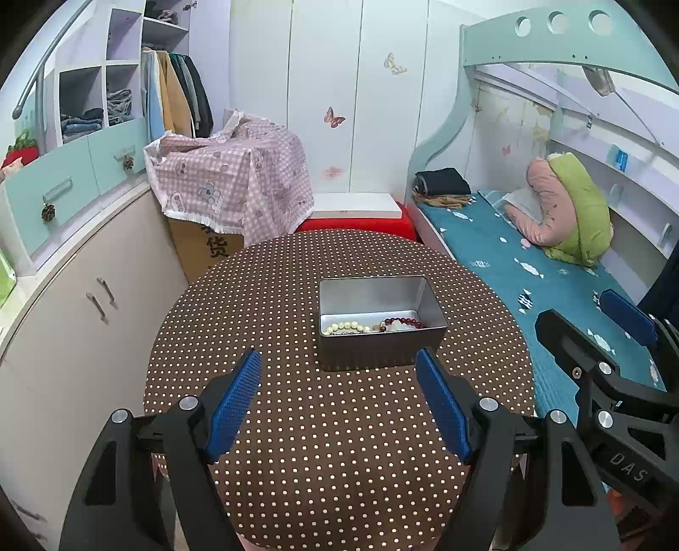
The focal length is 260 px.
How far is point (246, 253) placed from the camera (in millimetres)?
505

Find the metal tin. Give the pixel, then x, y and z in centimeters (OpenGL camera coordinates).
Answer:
(381,352), at (4.7, -7.8, -29.0)

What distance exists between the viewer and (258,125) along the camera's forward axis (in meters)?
1.184

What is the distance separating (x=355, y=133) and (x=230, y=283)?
1.393m

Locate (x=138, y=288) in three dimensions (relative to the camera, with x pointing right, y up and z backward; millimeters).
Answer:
(-749, -18, -763)

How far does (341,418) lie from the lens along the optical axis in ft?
0.849

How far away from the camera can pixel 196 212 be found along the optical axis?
2.913 ft

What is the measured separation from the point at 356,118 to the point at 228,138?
767 mm

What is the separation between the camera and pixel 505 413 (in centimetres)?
6.4

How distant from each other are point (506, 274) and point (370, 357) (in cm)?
94.7

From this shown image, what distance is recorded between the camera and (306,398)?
27.8cm

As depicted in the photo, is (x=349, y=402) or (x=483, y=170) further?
(x=483, y=170)

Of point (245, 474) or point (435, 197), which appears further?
point (435, 197)

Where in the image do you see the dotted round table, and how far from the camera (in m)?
(297, 424), 0.252 m

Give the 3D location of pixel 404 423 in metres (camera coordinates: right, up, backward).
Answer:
(0.069, -0.153, -0.253)

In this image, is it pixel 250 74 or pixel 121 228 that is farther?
pixel 250 74

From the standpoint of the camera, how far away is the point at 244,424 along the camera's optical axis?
0.245 meters

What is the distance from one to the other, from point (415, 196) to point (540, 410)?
1351mm

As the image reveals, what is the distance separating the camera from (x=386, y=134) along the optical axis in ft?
4.720
